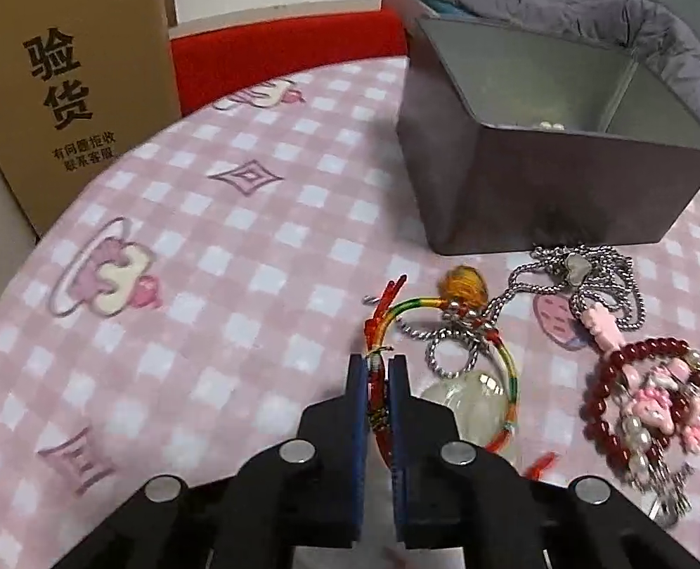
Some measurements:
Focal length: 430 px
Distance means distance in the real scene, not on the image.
distance from pixel x=462, y=385 to pixel x=256, y=440 is roughly 7 centimeters
The camera depth at pixel x=306, y=199 is 19 centimeters.
The distance from pixel x=281, y=302 to pixel x=303, y=430 is 8 centimeters.
The distance from the camera to pixel x=303, y=430 is 9 centimeters.
